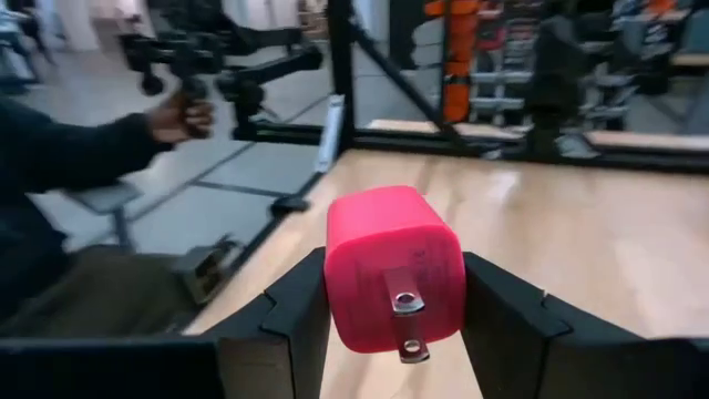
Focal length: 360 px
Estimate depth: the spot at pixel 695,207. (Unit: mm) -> 475
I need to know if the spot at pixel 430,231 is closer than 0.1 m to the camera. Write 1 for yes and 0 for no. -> 1
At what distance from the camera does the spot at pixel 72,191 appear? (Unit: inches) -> 24.6
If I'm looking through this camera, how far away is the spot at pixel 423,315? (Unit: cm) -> 8.5
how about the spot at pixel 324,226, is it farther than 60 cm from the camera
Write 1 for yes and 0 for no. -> 0
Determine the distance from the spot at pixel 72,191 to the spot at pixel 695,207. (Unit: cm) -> 97.2
